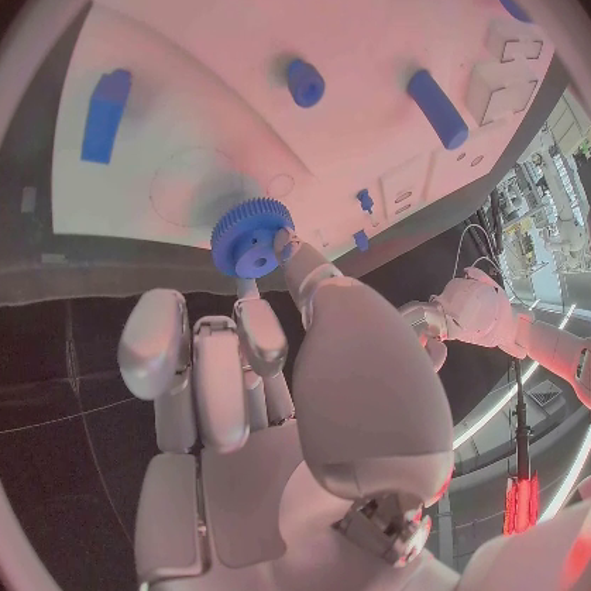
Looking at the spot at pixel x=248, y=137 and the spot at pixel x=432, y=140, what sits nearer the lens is the spot at pixel x=248, y=137.
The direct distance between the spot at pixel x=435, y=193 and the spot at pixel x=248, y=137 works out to 287 mm.
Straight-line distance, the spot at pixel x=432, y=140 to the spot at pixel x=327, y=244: 188 mm.
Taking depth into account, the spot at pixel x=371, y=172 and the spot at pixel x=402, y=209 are 115 mm apart.
